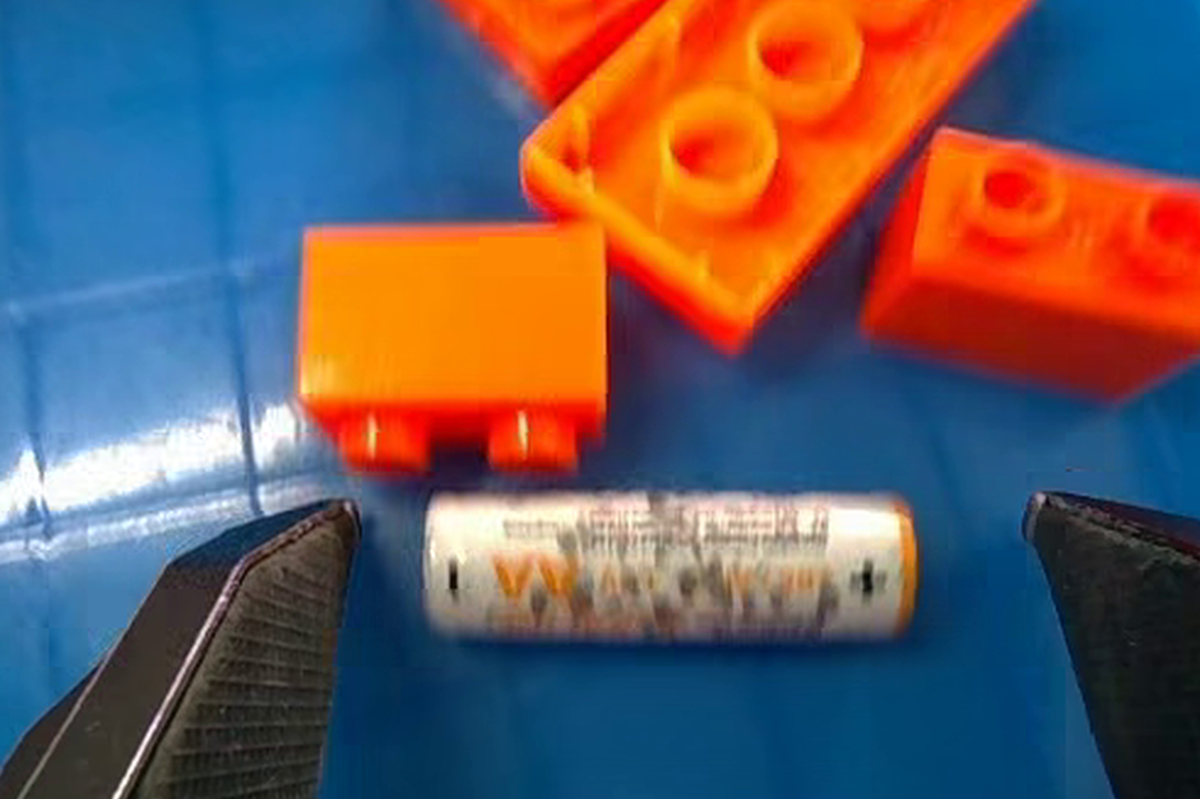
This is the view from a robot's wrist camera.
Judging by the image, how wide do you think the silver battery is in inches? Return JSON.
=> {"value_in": 0.6}
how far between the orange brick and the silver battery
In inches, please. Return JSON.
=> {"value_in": 1.2}
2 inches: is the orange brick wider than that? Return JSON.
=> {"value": false}
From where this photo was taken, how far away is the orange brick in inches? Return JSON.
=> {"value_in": 3.7}
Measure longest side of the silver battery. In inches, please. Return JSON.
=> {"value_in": 1.9}
